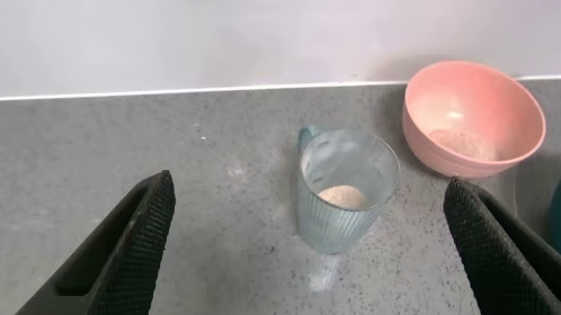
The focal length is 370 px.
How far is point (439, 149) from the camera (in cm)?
36.1
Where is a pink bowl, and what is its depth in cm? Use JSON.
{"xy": [473, 116], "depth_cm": 43.8}
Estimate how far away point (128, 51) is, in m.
0.438
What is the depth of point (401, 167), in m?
0.433
